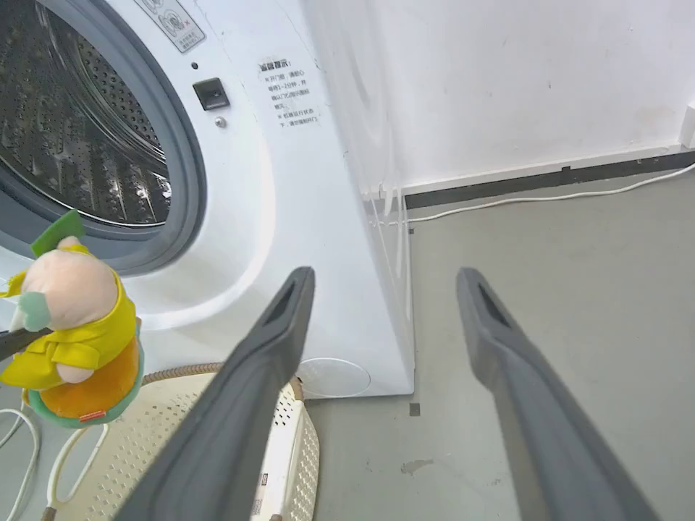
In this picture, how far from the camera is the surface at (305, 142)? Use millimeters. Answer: 282 millimeters
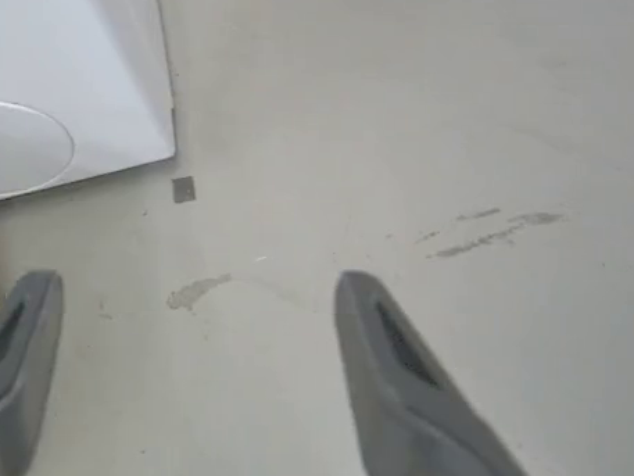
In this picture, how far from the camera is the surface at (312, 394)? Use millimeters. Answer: 423 millimeters
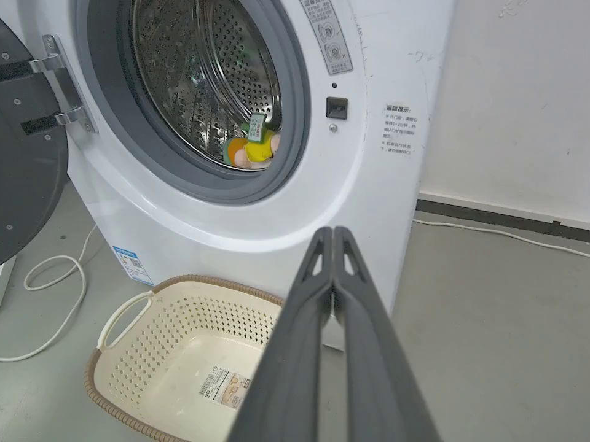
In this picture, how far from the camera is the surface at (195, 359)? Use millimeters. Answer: 617 millimeters
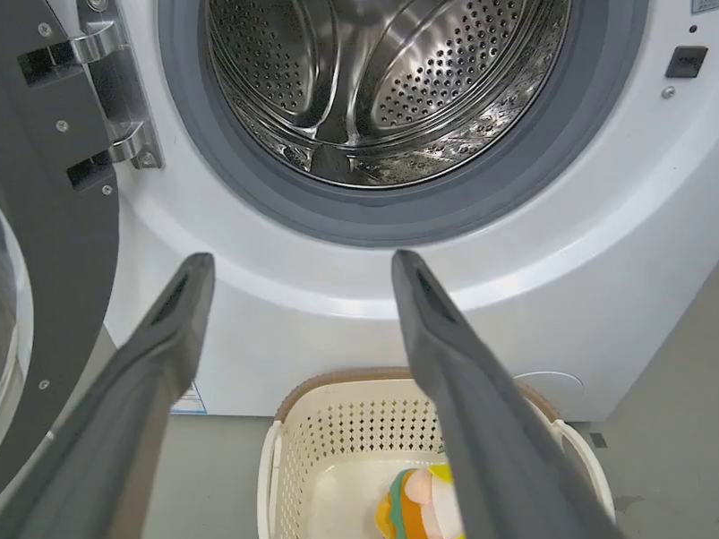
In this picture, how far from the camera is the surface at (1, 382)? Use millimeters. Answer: 216 millimeters
